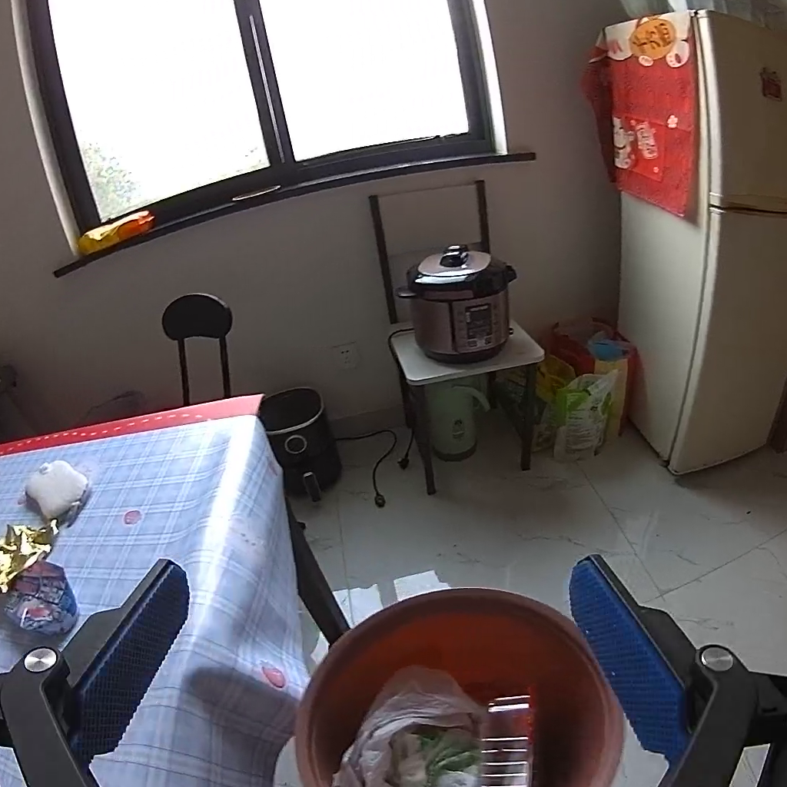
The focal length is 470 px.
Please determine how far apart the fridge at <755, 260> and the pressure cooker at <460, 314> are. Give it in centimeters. 83.3 centimeters.
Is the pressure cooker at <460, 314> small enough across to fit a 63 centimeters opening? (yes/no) Yes.
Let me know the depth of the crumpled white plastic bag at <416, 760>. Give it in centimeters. 34.7 centimeters.
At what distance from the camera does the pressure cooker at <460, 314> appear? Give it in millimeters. 1145 millimeters.
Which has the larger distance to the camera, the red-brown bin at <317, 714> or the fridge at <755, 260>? The fridge.
